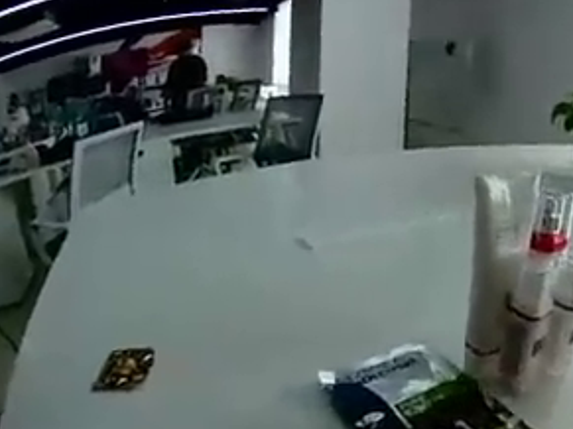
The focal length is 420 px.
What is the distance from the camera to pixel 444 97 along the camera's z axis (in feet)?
11.470

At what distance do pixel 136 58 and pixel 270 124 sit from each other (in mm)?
2729

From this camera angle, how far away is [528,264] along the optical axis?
0.862 feet

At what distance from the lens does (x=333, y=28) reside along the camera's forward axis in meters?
2.761

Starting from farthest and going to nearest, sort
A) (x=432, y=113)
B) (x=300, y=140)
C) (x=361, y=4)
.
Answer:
1. (x=432, y=113)
2. (x=361, y=4)
3. (x=300, y=140)

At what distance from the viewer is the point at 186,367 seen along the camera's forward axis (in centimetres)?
38.7

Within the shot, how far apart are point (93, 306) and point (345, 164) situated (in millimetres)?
792

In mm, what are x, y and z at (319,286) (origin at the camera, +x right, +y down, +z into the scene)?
(41, 88, 505)

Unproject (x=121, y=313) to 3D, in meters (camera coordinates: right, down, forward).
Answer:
(-0.222, 0.114, 0.502)

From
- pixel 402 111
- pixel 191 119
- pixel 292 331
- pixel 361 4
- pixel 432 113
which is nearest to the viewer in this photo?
pixel 292 331

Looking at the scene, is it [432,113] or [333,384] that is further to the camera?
[432,113]

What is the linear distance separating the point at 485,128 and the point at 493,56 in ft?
2.061

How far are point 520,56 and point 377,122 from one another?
1.222 metres

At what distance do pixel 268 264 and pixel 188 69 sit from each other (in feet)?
13.585

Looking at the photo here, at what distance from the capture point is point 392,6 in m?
2.796

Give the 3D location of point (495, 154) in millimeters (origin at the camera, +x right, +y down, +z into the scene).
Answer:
(664, -216, 1231)

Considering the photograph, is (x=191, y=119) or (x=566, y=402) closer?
(x=566, y=402)

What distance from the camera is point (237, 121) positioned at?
9.173 ft

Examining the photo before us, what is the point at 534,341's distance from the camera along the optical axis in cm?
26.1

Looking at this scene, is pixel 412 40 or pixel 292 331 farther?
pixel 412 40

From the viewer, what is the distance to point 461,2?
10.301 feet

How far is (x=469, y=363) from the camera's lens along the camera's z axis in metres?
0.309

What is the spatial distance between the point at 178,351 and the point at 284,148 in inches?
82.23
